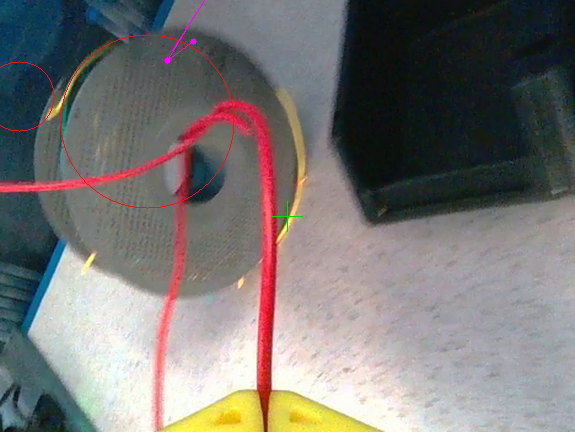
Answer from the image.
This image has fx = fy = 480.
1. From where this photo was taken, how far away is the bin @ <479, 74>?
around 0.35 meters
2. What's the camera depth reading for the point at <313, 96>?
around 0.47 meters
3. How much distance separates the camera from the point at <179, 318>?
around 0.48 meters
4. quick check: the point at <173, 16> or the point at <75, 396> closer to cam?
the point at <75, 396>
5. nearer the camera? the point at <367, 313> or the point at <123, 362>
the point at <367, 313>
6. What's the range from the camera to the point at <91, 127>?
around 0.30 meters
